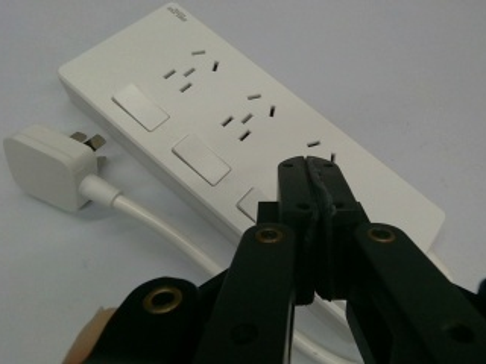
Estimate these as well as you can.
In the wrist camera image, does the wrong switch at pixel (201,160) need to be moved right or left to be at the plug at pixel (47,163)?
1. left
2. right
1
Can you tell me if the strip at pixel (211,114) is right or left of the plug at pixel (47,163) in this shot?
1. left
2. right
2
